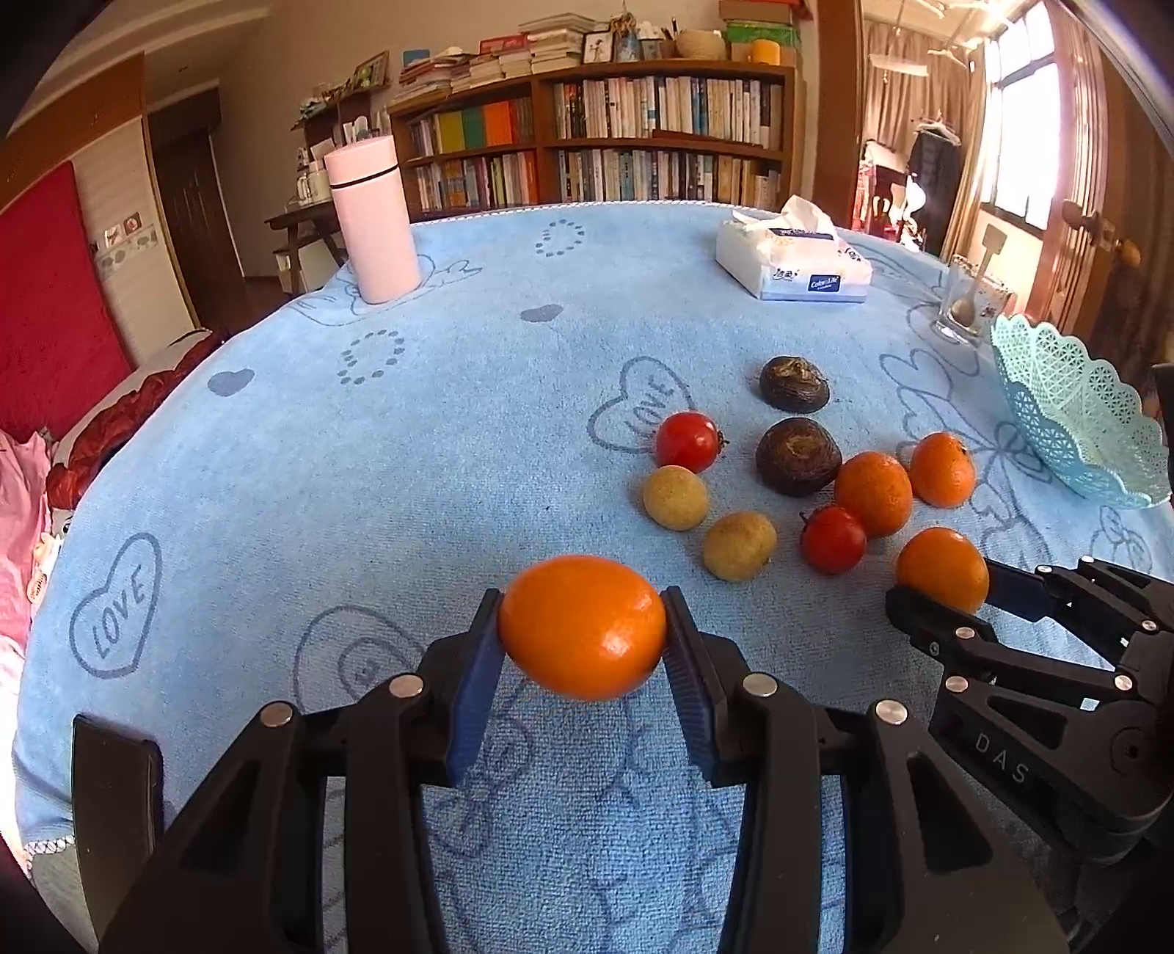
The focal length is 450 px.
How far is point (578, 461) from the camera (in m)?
0.214
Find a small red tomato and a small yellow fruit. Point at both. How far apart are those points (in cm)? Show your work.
Small red tomato: at (690, 442), depth ≈ 19.4 cm
Small yellow fruit: at (674, 494), depth ≈ 17.4 cm
Difference across the image ≈ 2.5 cm
Depth difference = 19.4 - 17.4 = 2.0 cm
Total distance = √(difference across the image² + depth difference²) = √(2.5² + 2.0²) = 3.2 cm
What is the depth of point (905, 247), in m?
0.416
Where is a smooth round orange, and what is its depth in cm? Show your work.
Position in the image: (580, 624)
Opposite edges: (502, 599), (661, 652)
Apparent span = √((661 - 502)² + (652 - 599)²) = 168 px
Actual span ≈ 3.9 cm
Depth = focal length × actual span / apparent span = 450 × 3.9 / 168 = 10.4 cm
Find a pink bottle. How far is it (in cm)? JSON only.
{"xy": [365, 173], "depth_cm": 27.7}
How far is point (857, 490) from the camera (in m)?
0.164
